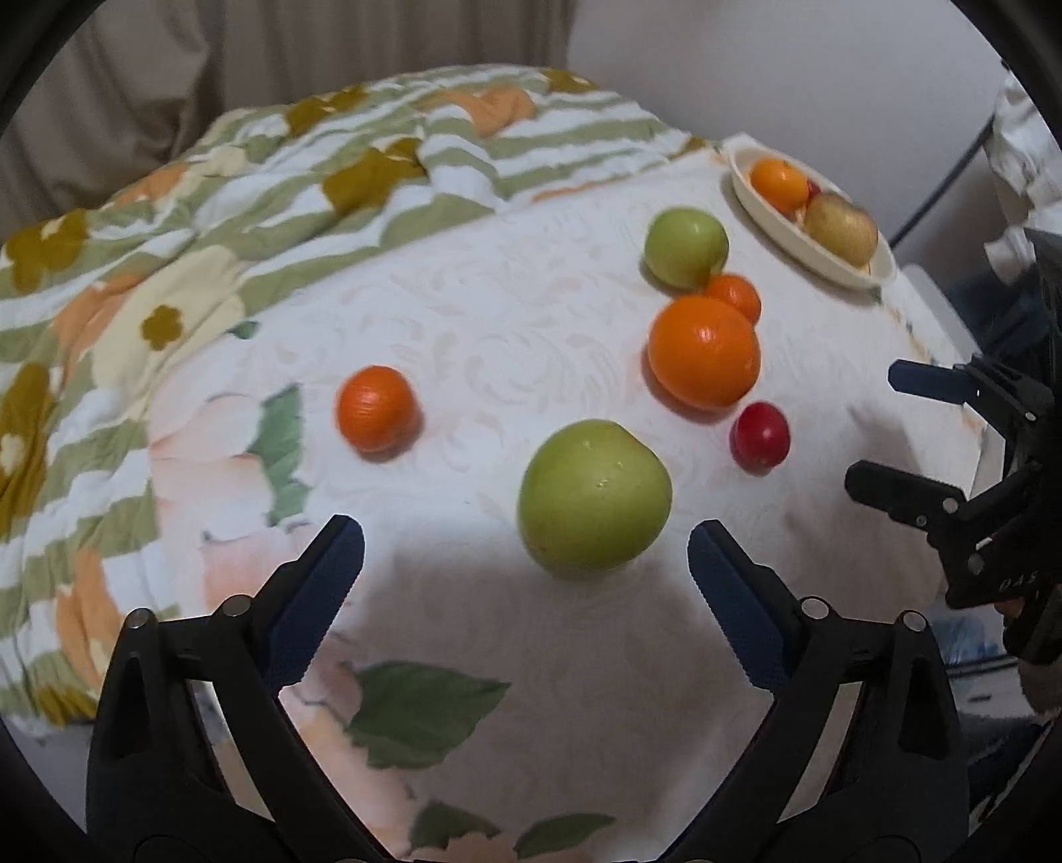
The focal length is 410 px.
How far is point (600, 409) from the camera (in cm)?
19.1
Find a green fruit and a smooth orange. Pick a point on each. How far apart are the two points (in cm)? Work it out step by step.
Green fruit: at (595, 492), depth ≈ 12.3 cm
Smooth orange: at (702, 342), depth ≈ 16.5 cm
Gap across the image ≈ 7.8 cm
Depth gap = 16.5 − 12.3 = 4.2 cm
Straight-line distance = √(gap across the image² + depth gap²) = √(7.8² + 4.2²) = 8.9 cm
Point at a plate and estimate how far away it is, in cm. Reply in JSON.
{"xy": [743, 154], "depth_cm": 30.6}
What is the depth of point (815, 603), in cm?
6.3
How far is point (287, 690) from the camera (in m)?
0.115
